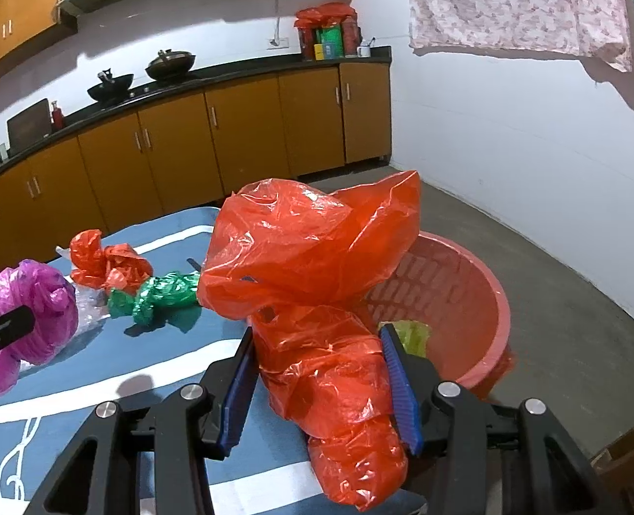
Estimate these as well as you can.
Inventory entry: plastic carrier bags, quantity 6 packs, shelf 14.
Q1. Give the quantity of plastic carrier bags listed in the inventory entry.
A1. 6 packs

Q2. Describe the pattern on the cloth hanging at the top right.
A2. It has a pinkish floral pattern on a pale background.

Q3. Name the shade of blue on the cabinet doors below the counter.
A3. They're brown, not blue.

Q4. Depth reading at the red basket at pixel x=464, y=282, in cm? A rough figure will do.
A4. It's roughly 34 centimeters from the lens.

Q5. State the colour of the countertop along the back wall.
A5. The countertop is black.

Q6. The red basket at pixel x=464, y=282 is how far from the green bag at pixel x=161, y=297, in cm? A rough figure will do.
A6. They're about 35 centimeters apart.

